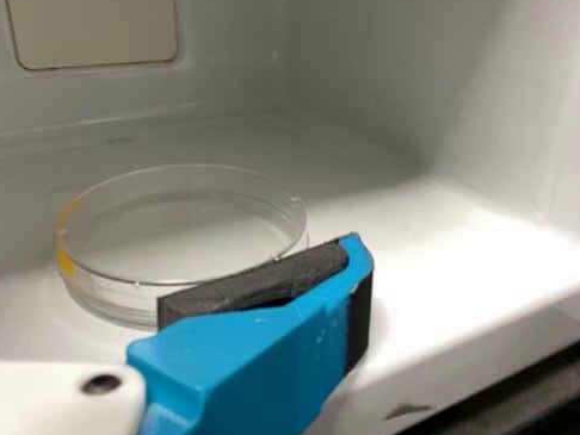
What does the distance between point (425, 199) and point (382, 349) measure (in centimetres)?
11.1

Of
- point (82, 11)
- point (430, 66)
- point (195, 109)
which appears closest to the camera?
point (430, 66)

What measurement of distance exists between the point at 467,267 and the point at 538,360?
0.044m

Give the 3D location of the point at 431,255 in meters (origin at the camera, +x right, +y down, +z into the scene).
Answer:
(0.057, 0.015, 0.218)

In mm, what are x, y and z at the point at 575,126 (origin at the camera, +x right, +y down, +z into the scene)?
(106, -34, 202)

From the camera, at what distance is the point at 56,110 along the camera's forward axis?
1.053 feet

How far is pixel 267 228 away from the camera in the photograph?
234 millimetres

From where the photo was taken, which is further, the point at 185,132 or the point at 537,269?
the point at 185,132

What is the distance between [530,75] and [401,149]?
87 millimetres

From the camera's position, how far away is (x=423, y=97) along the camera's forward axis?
26.6cm

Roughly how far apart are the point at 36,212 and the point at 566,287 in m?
0.223

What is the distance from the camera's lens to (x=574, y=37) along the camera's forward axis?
0.193 metres

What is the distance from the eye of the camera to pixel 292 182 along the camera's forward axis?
27.6 cm

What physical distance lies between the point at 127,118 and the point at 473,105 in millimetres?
214

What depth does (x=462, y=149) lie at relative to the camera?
0.829 ft

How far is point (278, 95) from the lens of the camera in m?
0.384

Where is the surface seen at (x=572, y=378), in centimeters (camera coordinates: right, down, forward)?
(11.1, 6.3, 21.9)

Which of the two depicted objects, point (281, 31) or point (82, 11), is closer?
point (82, 11)

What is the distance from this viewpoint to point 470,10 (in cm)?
22.9

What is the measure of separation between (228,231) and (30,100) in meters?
0.168

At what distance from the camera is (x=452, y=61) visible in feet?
0.802

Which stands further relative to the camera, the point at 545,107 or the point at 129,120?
the point at 129,120

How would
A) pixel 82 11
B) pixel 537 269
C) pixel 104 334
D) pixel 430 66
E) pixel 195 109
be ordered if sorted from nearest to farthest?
pixel 104 334 < pixel 537 269 < pixel 430 66 < pixel 82 11 < pixel 195 109
